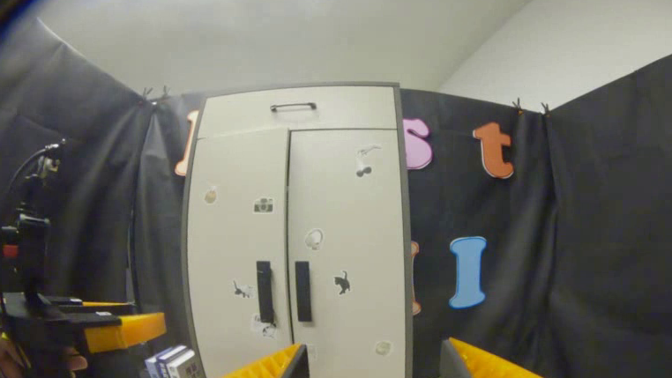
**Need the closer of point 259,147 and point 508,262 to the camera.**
point 259,147

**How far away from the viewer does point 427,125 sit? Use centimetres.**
105.5

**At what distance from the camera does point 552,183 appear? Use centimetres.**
98.3

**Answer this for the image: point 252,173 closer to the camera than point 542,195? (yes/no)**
Yes.

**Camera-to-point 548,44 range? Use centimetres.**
113.2

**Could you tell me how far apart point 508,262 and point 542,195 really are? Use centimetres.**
36.9

